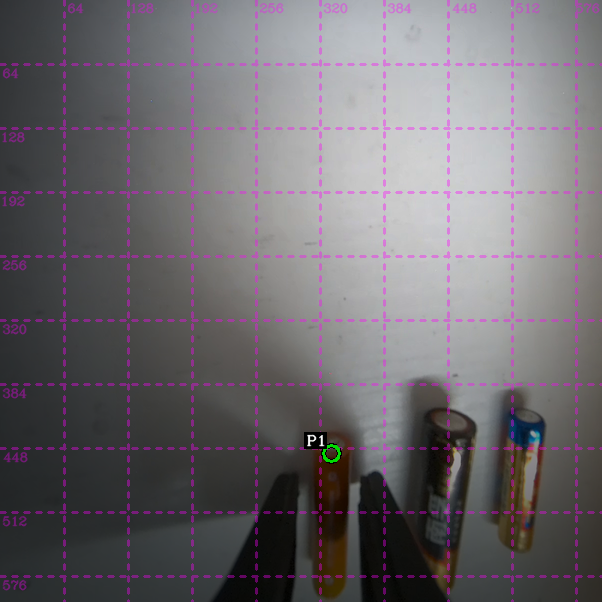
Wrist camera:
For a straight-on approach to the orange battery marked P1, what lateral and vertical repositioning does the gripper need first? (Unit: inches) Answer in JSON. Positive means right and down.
{"right_in": 0.0, "down_in": -0.5}
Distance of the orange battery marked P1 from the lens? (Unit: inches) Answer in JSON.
{"estimate_in": 3.5}
